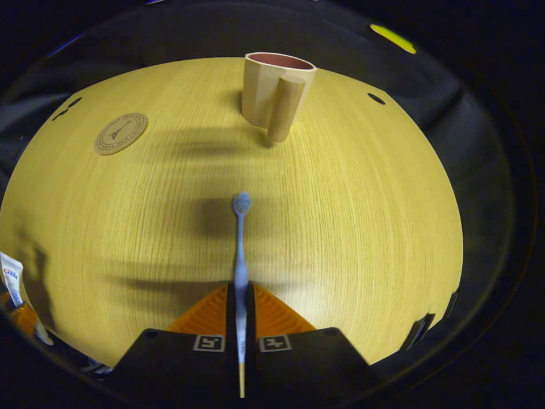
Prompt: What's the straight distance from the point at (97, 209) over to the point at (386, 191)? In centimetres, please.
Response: 35.3 centimetres

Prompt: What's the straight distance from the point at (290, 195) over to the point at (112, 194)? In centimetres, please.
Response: 19.1 centimetres

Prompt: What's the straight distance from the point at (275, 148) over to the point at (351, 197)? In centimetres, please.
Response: 10.6 centimetres

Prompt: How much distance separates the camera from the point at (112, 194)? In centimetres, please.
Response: 14.0 centimetres

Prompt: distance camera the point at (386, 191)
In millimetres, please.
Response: 213 millimetres

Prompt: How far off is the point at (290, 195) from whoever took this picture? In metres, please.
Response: 0.180 metres

